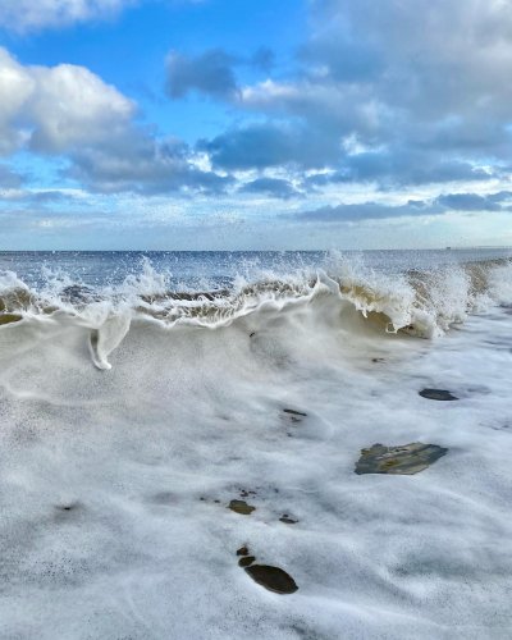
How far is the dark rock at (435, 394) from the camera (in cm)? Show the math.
Opposite edges: (418, 393), (457, 398)
Actual span ≈ 27.4 cm
Span in the image = √((457 − 418)² + (398 − 393)²) = 39 px
Focal length ≈ 560 px
Distance from the camera = focal length × actual span / span in the image = 560 × 27.4 / 39 = 393.4 cm
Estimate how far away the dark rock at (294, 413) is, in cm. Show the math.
Opposite edges: (283, 409), (307, 415)
Actual span ≈ 15.8 cm
Span in the image = √((307 − 283)² + (415 − 409)²) = 25 px
Distance from the camera = focal length × actual span / span in the image = 560 × 15.8 / 25 = 353.9 cm
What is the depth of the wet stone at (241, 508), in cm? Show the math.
Opposite edges: (230, 501), (253, 511)
Actual span ≈ 10.4 cm
Span in the image = √((253 − 230)² + (511 − 501)²) = 25 px
Distance from the camera = focal length × actual span / span in the image = 560 × 10.4 / 25 = 233.0 cm
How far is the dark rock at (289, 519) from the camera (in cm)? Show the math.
Opposite edges: (281, 516), (295, 524)
Actual span ≈ 6.5 cm
Span in the image = √((295 − 281)² + (524 − 516)²) = 16 px
Distance from the camera = focal length × actual span / span in the image = 560 × 6.5 / 16 = 227.5 cm
